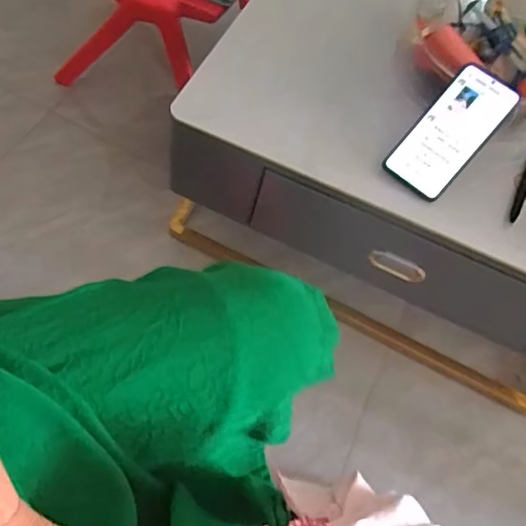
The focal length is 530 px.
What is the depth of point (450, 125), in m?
0.630
